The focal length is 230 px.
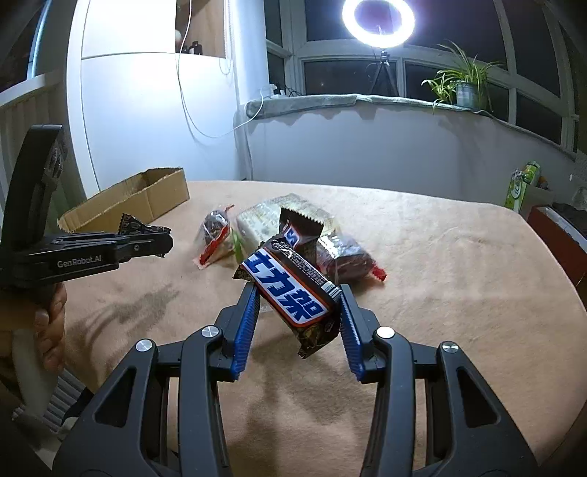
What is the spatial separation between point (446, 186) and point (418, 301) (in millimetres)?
724

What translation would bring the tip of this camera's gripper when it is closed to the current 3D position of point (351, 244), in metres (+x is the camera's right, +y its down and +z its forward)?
(0.049, -0.025, 0.067)

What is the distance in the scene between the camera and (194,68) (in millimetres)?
532

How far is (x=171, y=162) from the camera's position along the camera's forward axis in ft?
1.829

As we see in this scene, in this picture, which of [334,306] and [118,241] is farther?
[118,241]

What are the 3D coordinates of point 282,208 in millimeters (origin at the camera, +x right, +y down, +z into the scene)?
(-9, -17, 172)

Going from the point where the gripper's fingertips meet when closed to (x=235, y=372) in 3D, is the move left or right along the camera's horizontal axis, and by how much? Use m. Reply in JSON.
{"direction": "left", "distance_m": 0.021}

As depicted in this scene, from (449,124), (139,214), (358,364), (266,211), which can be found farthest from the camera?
(449,124)

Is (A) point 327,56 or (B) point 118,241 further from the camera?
(A) point 327,56

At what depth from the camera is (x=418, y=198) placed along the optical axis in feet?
1.152

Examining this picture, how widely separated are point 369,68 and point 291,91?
58.6 centimetres

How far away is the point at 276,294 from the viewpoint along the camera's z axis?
0.354ft

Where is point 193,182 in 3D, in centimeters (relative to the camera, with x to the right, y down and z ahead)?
(-24.8, -12.1, 51.0)

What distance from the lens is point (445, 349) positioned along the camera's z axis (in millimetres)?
60

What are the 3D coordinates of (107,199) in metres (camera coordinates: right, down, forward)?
(-0.411, -0.071, 0.367)

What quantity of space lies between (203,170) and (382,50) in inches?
31.38

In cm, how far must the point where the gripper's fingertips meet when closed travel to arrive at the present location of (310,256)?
3.8

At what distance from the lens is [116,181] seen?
39.3 centimetres

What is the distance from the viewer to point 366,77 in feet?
3.927

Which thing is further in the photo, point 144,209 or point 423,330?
point 144,209

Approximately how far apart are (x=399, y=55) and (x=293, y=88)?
0.773 m

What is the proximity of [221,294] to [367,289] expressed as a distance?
0.132 meters

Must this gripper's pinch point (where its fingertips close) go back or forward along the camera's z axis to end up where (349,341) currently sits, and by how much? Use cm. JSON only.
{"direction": "back", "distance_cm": 4.6}

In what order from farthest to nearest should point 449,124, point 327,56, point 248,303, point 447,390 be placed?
point 327,56 > point 449,124 > point 248,303 > point 447,390

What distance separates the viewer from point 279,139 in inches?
32.32

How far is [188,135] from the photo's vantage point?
0.596m

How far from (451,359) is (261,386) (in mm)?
113
